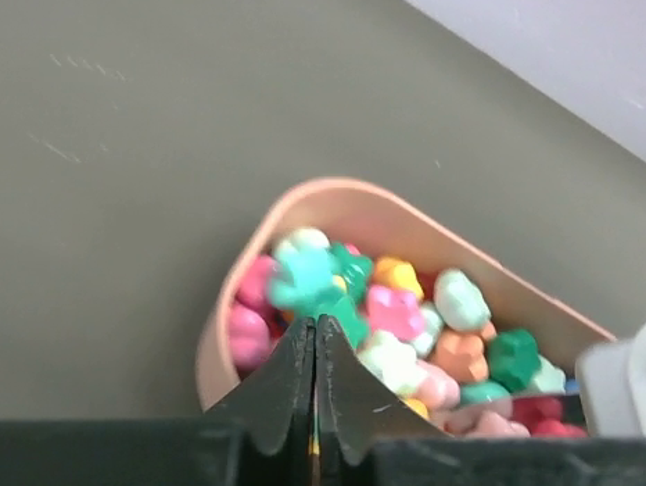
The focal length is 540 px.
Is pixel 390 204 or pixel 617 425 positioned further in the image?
pixel 390 204

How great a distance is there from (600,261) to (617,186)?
0.077 meters

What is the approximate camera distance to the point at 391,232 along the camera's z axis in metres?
0.208

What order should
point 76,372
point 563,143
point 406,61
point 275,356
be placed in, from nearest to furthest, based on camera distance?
point 275,356 < point 76,372 < point 406,61 < point 563,143

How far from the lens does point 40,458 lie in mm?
32

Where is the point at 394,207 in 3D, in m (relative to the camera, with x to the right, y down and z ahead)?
(0.026, -0.013, 0.202)

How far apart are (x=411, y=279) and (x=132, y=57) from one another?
156 millimetres

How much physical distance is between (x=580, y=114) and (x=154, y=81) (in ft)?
1.131

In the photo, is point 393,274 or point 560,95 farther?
point 560,95

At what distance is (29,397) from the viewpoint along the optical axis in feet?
0.506

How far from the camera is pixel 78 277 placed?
179 millimetres

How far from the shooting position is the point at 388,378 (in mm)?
182

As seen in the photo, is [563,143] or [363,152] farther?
[563,143]

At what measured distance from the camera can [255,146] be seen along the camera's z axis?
0.242m

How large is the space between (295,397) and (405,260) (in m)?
0.133

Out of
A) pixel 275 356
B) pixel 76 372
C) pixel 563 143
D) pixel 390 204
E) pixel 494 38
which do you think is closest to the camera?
pixel 275 356

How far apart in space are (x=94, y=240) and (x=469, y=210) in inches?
7.08

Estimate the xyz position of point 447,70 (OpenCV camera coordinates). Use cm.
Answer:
(7.7, -10.8, 34.2)

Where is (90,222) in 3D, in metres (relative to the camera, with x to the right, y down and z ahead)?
(-0.083, -0.007, 0.191)

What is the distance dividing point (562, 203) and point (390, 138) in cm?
11.3

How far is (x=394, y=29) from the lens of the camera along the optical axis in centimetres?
34.2

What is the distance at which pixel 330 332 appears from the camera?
5.03 inches

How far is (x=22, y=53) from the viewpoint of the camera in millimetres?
218
